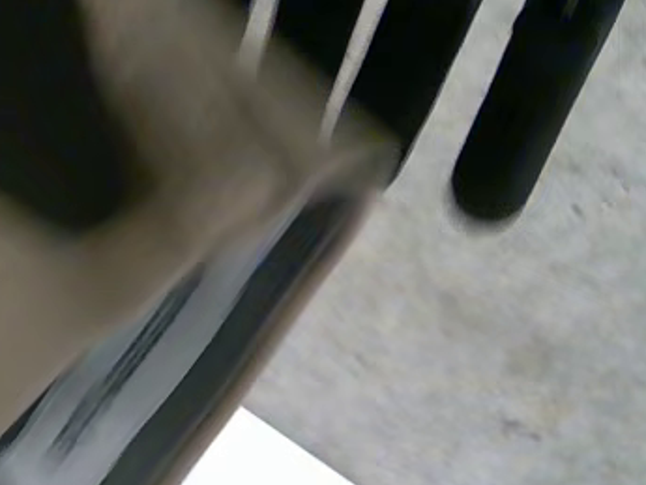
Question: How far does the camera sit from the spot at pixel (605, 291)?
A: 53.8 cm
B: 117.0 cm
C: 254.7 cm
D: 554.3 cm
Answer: A

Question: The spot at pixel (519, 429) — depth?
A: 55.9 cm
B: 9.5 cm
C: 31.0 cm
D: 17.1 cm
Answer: A

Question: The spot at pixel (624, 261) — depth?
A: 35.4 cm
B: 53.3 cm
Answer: B

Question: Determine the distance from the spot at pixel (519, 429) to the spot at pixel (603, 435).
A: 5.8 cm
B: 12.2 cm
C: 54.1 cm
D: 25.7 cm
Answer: A

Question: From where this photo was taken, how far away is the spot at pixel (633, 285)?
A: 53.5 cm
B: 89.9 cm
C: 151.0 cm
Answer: A

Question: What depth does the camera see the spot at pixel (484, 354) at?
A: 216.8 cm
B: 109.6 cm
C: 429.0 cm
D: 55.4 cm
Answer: D

